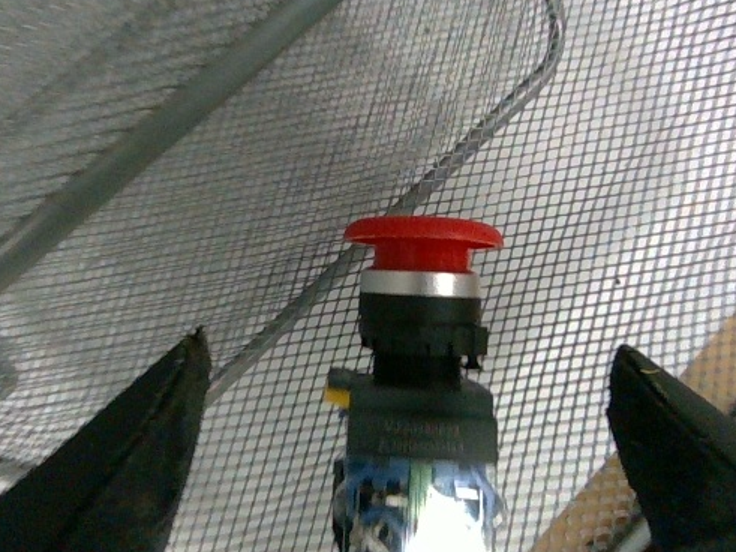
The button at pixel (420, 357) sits 3 cm from the gripper's fingertips.
